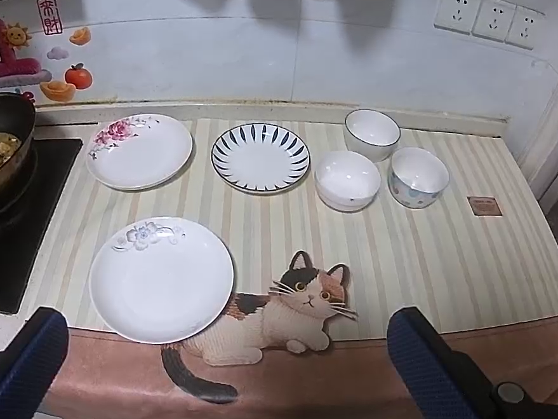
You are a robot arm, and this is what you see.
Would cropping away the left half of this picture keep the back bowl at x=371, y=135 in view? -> yes
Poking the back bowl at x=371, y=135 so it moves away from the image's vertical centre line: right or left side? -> left
